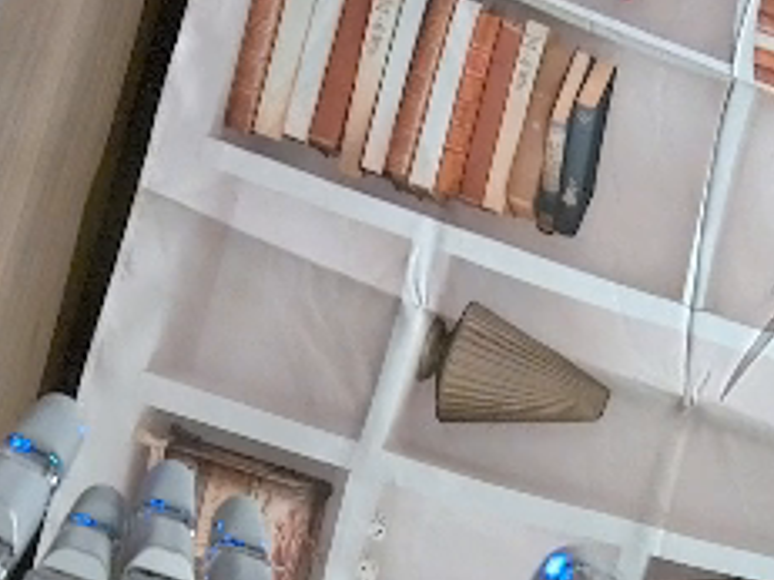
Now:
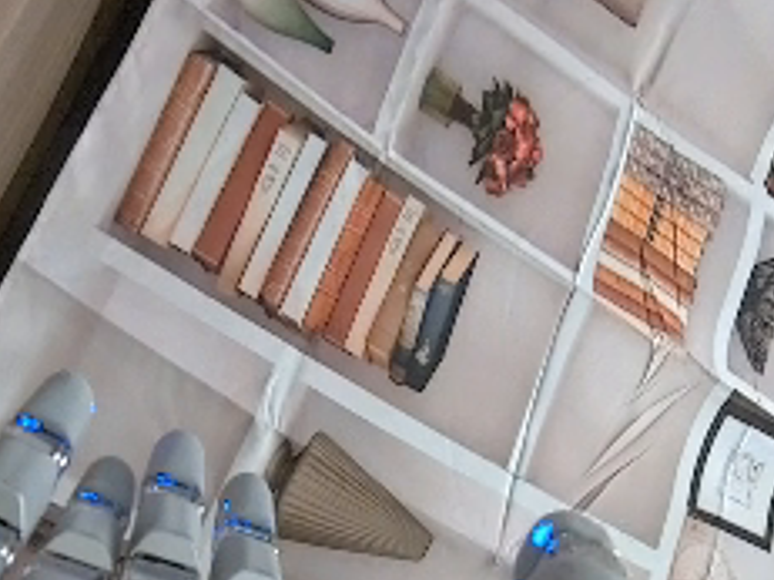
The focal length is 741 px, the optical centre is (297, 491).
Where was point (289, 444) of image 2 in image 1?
[442, 320]
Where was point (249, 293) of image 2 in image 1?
[373, 169]
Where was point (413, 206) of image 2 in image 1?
[535, 30]
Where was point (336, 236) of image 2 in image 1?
[456, 85]
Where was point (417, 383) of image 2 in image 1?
[568, 228]
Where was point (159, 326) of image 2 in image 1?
[288, 225]
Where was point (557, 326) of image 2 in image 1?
[719, 130]
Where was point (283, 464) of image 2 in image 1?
[439, 341]
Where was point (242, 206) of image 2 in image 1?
[351, 76]
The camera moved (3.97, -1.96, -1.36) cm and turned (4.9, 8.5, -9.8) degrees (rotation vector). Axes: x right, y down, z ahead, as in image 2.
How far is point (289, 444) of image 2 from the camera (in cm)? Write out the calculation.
Match in image 1: (442, 320)
Lens distortion: small, but non-square pixels can throw off triangulation
Depth ≈ 52.6 cm
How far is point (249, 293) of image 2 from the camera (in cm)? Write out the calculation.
Match in image 1: (373, 169)
Lens distortion: small, but non-square pixels can throw off triangulation
Depth ≈ 53.1 cm
